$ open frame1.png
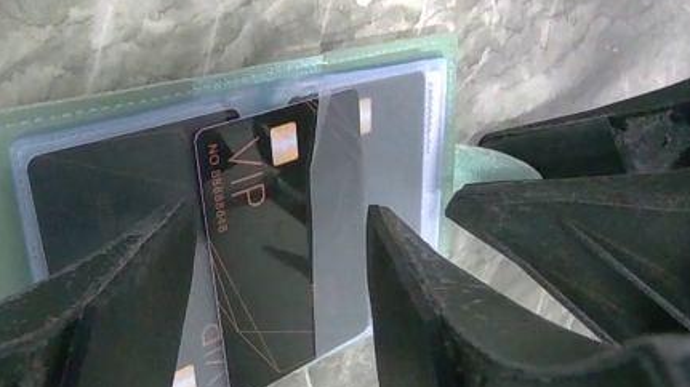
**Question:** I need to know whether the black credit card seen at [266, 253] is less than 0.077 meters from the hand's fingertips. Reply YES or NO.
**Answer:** YES

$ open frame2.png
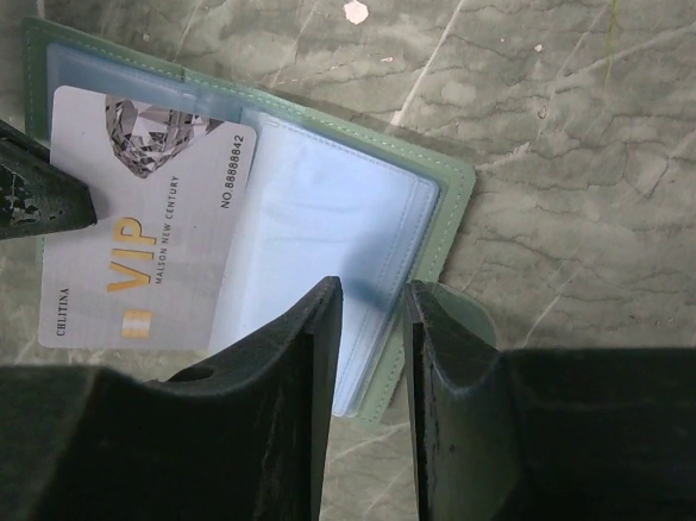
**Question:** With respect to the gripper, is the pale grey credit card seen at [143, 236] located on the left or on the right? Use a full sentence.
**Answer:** For alignment with the pale grey credit card seen at [143, 236], the direction of travel is left.

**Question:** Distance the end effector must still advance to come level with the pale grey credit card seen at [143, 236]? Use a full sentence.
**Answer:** Measured along the approach axis, the fingertips are short of the pale grey credit card seen at [143, 236] by 0.011 meters.

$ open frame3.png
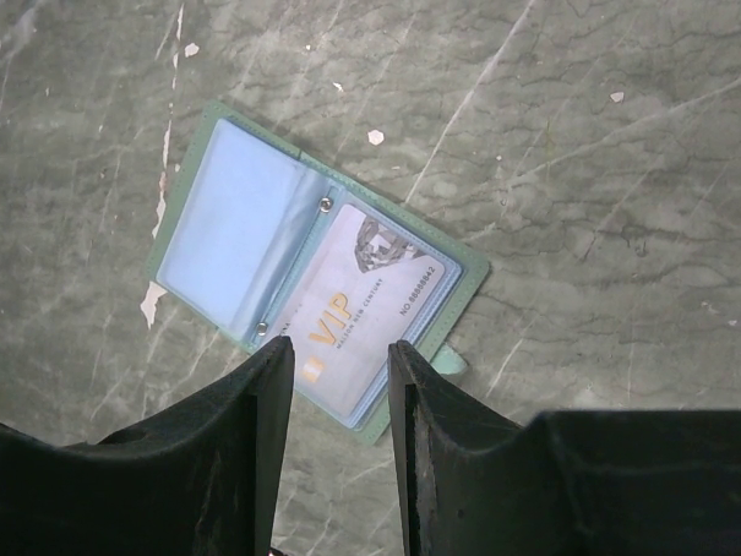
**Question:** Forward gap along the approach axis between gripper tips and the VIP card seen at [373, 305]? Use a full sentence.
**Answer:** Ignoring sideways offset, the VIP card seen at [373, 305] is ahead of the fingertips along the approach axis by 0.051 meters.

